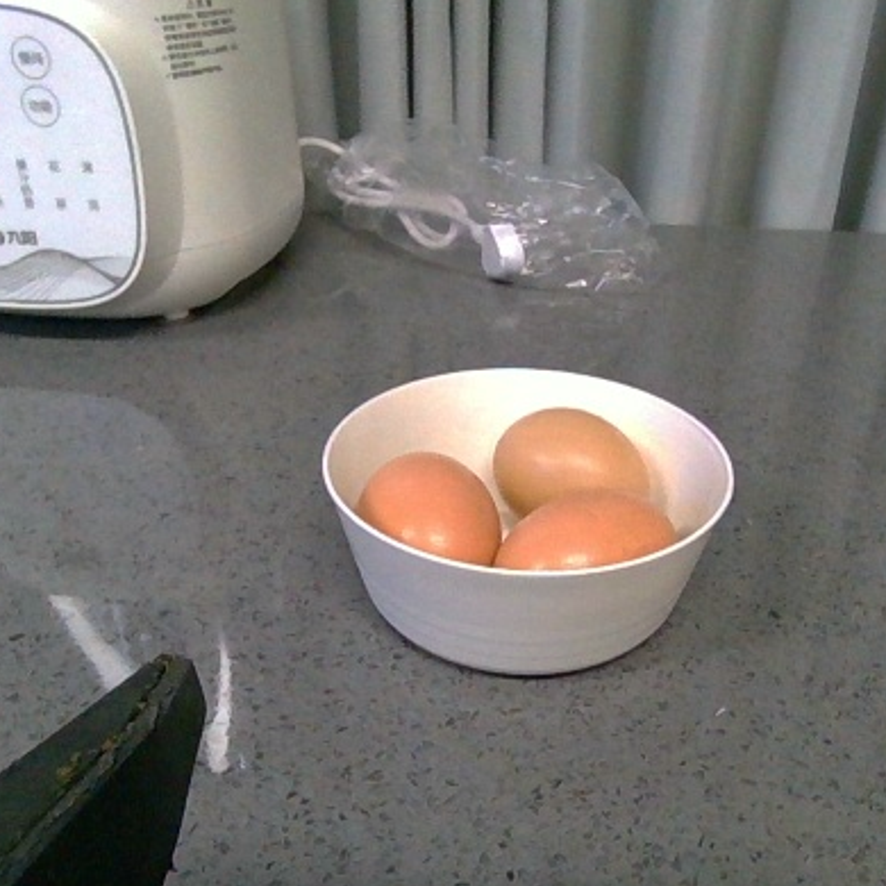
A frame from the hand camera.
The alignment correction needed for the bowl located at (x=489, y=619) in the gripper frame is 1 cm to the left and 8 cm down.
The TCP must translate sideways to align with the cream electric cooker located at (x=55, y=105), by 19 cm to the left.
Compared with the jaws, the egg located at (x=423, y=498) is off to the left.
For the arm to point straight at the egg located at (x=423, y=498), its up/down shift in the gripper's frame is 6 cm down.
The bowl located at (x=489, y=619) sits 13 cm from the gripper's fingertips.
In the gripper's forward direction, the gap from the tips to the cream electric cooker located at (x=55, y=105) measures 34 cm.
